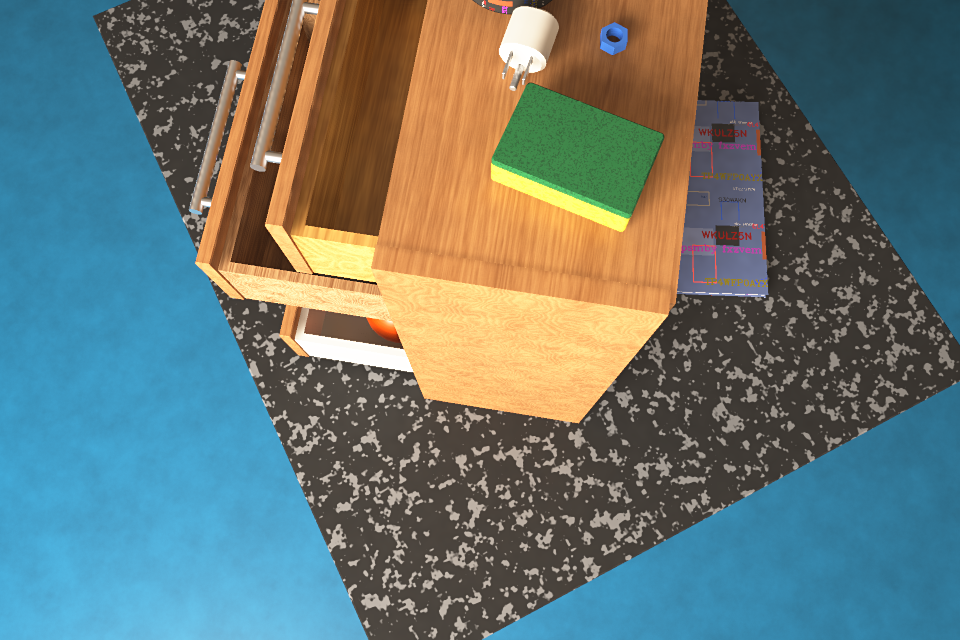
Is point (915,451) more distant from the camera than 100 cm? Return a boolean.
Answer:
true
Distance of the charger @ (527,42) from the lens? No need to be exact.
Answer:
50 cm
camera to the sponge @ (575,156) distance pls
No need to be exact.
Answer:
47 cm
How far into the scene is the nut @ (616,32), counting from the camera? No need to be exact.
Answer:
52 cm
